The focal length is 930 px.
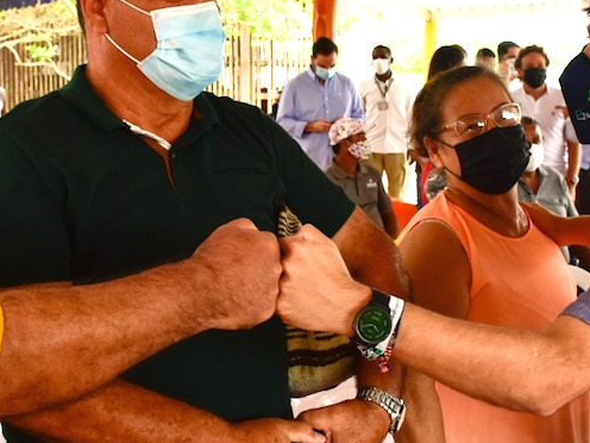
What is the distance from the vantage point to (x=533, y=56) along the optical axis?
817 centimetres

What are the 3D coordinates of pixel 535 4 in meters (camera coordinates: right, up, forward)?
(3.85, 3.49, 15.23)

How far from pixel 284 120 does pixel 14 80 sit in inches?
617

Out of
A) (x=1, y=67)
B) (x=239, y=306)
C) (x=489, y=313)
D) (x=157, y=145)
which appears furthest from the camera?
(x=1, y=67)

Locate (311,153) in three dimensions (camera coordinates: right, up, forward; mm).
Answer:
(141, 621, 8466)

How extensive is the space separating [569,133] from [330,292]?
275 inches

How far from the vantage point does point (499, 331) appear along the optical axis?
1608 mm

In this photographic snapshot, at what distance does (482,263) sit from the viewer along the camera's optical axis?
2058mm

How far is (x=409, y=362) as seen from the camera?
160 centimetres

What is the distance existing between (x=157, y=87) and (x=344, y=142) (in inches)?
173

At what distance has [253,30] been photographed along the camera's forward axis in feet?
75.2

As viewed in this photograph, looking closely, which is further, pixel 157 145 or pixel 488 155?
pixel 488 155

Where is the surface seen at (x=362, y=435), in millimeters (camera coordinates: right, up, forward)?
(116, -373, 1625)

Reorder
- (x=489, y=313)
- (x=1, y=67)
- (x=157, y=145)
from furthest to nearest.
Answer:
1. (x=1, y=67)
2. (x=489, y=313)
3. (x=157, y=145)

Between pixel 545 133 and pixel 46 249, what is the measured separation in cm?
692

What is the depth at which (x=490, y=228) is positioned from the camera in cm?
218

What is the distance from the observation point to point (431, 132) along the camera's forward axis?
230 cm

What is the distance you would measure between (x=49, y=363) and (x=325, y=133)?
739 centimetres

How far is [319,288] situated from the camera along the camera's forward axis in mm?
1510

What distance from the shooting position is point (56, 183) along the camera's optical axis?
1.45 metres

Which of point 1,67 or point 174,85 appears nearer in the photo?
point 174,85

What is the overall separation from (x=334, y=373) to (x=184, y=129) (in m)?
0.54

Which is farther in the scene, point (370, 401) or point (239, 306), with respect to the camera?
point (370, 401)
